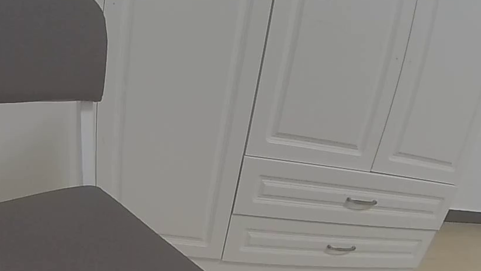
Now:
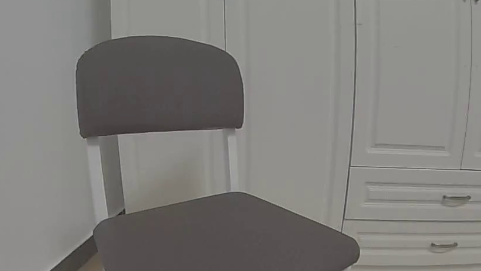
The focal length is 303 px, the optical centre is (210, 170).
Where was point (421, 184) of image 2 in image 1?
[324, 182]
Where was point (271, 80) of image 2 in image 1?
[159, 39]
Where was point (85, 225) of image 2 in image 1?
out of view
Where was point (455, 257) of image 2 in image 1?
[351, 259]
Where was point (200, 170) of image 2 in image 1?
[64, 142]
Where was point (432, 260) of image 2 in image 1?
[326, 261]
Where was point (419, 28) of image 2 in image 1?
[353, 5]
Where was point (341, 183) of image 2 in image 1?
[231, 173]
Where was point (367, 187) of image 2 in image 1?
[262, 181]
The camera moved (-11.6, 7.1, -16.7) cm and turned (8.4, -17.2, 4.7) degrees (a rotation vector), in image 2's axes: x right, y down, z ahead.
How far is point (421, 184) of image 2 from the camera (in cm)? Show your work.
Match in image 1: (324, 182)
Lens distortion: too large to triangulate
Depth ≈ 87.8 cm
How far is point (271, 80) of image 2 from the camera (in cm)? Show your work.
Match in image 1: (159, 39)
Lens distortion: too large to triangulate
Depth ≈ 90.7 cm
